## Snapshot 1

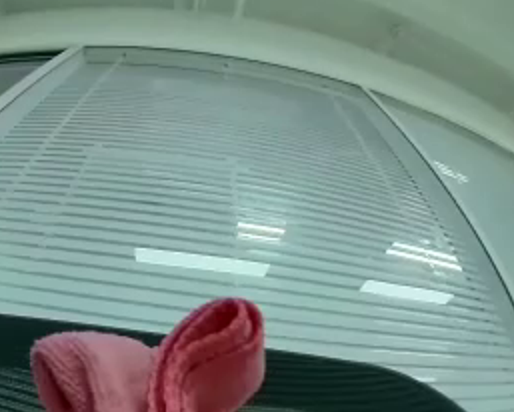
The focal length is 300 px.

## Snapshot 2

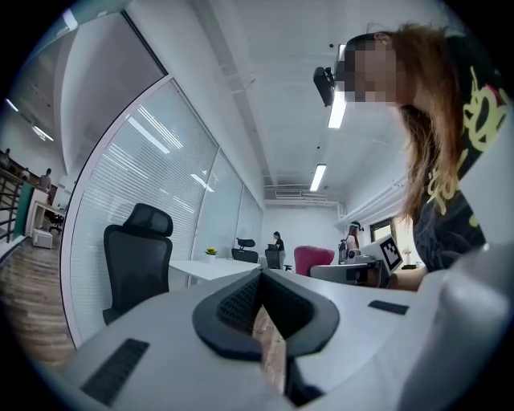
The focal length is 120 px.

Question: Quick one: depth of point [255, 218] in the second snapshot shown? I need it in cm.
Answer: 359.2cm

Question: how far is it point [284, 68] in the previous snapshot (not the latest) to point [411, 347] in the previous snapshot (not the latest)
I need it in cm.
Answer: 109.6cm

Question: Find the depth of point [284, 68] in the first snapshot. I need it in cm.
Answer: 120.9cm

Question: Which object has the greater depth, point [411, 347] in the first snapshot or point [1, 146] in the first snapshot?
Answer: point [1, 146] in the first snapshot

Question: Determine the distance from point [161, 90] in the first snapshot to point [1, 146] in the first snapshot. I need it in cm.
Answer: 49.6cm

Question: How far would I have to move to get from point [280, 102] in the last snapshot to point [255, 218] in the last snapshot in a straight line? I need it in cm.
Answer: 296.1cm

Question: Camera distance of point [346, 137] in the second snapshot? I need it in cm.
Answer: 216.1cm

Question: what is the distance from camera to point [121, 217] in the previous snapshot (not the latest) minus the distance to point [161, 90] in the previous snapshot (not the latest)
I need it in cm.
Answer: -44.9cm

